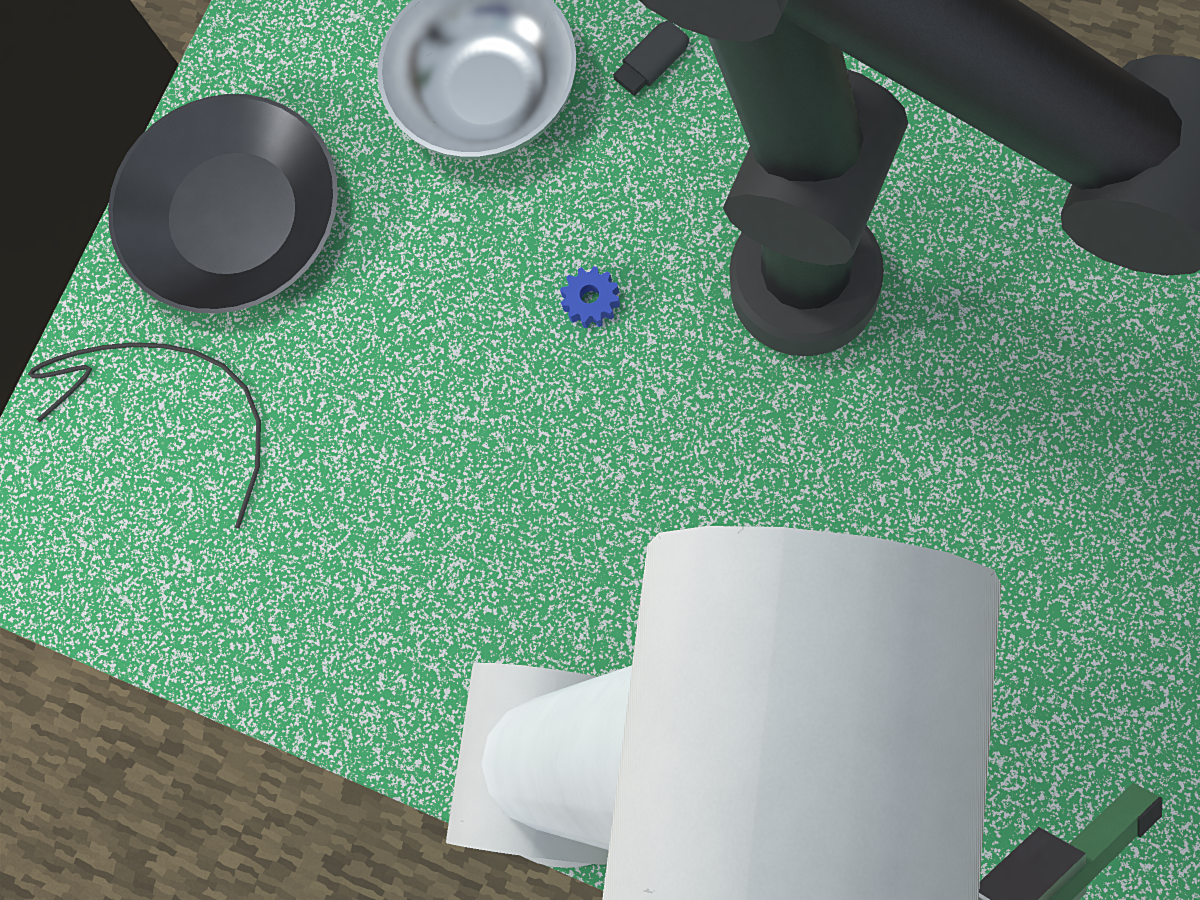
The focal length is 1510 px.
Q: Depth estimate for the plug near (x=652, y=57), please. In centimeters, please.
A: 97.2
Q: How far away from the viewer does the plate near (x=222, y=203) sit in centimeters?
A: 98.6
Q: The spot at (x=194, y=251) is less than 200 cm from camera, true? Reply YES or NO.
A: YES
